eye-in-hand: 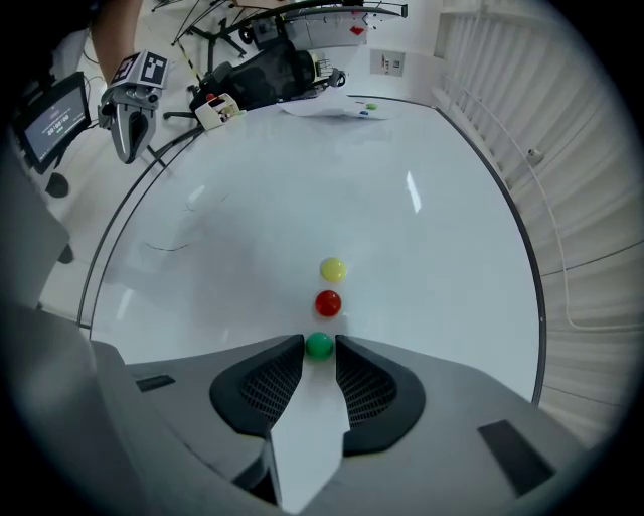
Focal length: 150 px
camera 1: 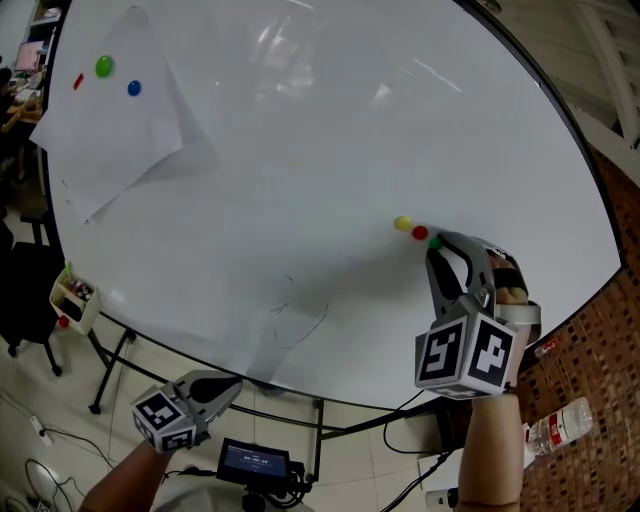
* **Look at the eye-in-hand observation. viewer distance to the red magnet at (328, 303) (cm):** 12.1
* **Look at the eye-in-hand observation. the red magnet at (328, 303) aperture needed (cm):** 2.2
